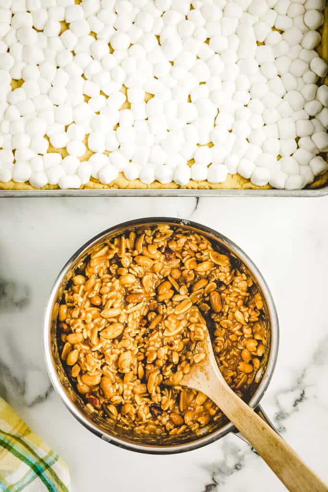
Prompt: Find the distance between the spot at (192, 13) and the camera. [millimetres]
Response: Along the camera's viewing axis, the spot at (192, 13) is 552 mm out.

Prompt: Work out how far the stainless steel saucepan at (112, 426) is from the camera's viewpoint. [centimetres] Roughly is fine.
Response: The stainless steel saucepan at (112, 426) appears at a camera distance of 50 cm.

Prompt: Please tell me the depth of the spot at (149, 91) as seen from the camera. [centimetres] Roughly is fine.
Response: Looking through the camera, the spot at (149, 91) is about 55 cm away.

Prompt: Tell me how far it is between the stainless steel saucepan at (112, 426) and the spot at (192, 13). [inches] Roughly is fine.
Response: Taking depth into account, the stainless steel saucepan at (112, 426) and the spot at (192, 13) are 14 in apart.

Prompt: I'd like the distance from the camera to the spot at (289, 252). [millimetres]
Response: From the lens, the spot at (289, 252) is about 567 mm away.

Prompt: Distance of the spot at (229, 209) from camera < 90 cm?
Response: Yes.

